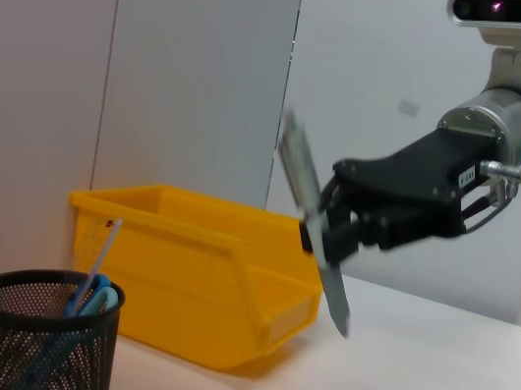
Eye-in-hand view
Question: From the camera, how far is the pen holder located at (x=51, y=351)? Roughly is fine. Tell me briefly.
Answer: Maybe 32 cm.

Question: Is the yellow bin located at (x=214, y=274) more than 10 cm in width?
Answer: Yes

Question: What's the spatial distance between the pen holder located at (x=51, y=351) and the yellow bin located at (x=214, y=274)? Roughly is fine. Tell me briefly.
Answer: About 19 cm apart.

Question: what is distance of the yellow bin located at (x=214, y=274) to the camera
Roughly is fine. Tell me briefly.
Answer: It's 50 cm away.

